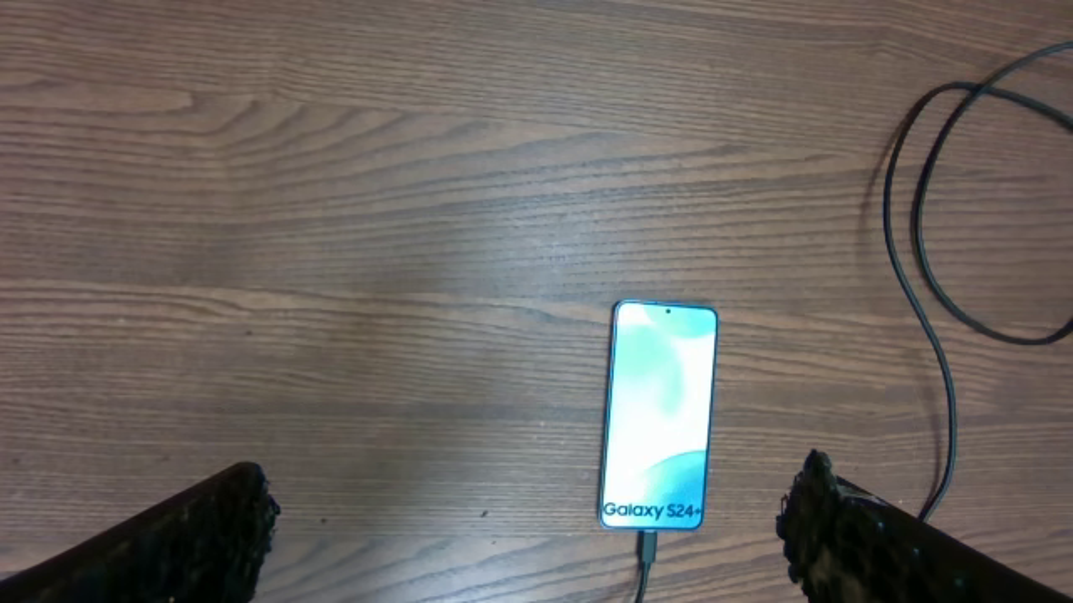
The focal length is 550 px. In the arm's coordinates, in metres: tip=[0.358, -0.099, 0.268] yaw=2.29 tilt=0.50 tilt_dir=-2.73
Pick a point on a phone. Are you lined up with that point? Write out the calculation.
Phone: at (664, 334)
Where the gripper would land: (468, 360)
Error right in the image ≈ 0.133 m
Error up in the image ≈ 0.019 m
Image right, in the arm's axes = (cos(yaw), sin(yaw)) = (cos(2.29), sin(2.29)) = (-0.659, 0.752)
Image up, in the arm's axes = (-sin(yaw), cos(yaw)) = (-0.752, -0.659)
Move = error right × image right + error up × image up = 0.133 × (-0.659, 0.752) + 0.019 × (-0.752, -0.659) = (-0.102, 0.087) m
Goal = tip + move = (0.358, -0.099) + (-0.102, 0.087) = (0.256, -0.012) m
Distance to move = √((-0.102)² + 0.087²) = 0.134 m
Lined up (within 0.02 m)? 0.134 ≥ 0.02, so no
